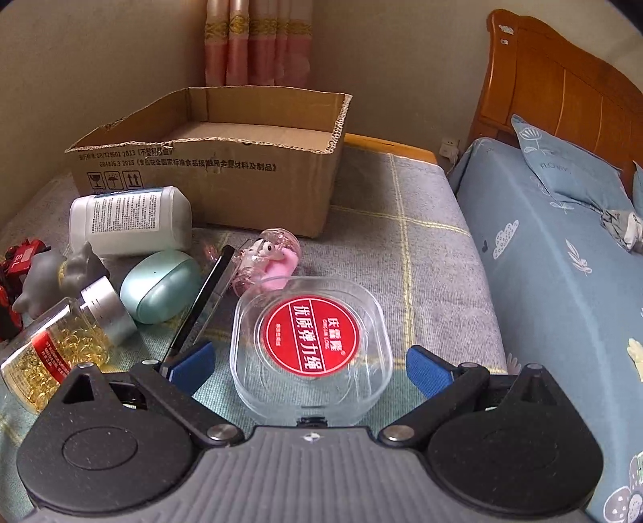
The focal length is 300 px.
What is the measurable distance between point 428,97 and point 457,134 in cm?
22.2

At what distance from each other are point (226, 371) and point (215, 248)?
10.6 cm

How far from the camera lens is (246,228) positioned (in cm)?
24.0

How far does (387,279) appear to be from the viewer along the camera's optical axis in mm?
217

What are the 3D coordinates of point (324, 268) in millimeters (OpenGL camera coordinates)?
(8, 6, -219)

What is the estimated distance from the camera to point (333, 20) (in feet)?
2.987

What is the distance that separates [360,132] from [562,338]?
1196 millimetres

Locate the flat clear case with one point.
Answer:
(311, 345)

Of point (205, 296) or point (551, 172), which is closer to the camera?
point (205, 296)

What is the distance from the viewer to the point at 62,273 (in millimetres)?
145

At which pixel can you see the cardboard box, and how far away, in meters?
(208, 177), 0.205 meters

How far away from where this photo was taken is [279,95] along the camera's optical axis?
0.364 meters

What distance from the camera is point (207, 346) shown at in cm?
12.2

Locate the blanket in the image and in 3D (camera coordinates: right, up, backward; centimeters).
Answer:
[422, 261], at (9.0, 1.2, -23.5)

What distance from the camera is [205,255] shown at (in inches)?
8.65

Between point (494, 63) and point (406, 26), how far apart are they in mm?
388

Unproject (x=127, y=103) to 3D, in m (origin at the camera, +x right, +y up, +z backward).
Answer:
(-0.362, 0.339, -0.431)

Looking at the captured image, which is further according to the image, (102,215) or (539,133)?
(539,133)

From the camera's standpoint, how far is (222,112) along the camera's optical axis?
387 mm

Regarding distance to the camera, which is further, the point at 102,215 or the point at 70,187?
the point at 70,187
